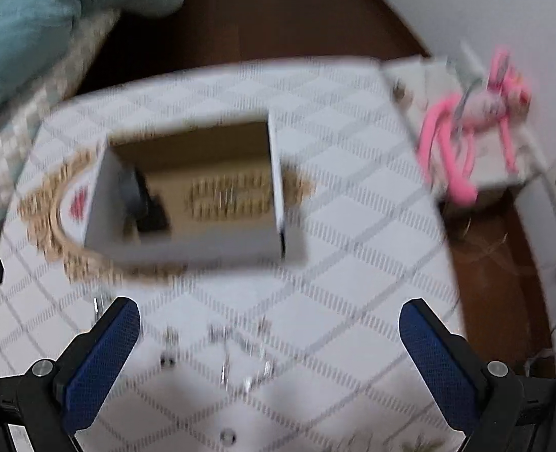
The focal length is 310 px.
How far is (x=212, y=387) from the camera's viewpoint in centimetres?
25.2

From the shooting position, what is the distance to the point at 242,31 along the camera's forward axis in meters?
1.221

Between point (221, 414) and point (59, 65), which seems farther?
point (59, 65)

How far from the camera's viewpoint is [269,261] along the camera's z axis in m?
0.300

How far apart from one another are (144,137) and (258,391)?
267 millimetres

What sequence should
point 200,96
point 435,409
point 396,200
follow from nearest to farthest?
point 435,409 < point 396,200 < point 200,96

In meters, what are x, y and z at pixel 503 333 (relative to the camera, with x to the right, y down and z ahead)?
(0.596, 0.291, 0.637)

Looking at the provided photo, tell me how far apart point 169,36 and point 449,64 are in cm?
124.1

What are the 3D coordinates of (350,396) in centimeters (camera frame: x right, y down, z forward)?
(6.5, 15.1, 24.3)

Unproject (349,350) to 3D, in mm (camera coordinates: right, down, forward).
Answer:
(64, 112, 261)

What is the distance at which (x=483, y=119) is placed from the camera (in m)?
0.627

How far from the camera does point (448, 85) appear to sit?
72.6 cm

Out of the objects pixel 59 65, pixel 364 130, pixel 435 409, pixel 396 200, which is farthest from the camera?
pixel 59 65

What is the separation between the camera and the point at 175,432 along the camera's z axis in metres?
0.232

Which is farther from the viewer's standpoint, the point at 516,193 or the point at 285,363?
the point at 516,193

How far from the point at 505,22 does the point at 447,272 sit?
748mm

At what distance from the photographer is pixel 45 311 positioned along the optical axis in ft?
0.923

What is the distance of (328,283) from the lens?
28.9cm

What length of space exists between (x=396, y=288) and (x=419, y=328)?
20.2 centimetres

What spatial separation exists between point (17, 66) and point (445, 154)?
2.959 ft

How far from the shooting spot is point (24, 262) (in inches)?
12.10

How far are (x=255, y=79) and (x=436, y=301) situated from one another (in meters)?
0.369

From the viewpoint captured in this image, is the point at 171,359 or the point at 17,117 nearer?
the point at 171,359
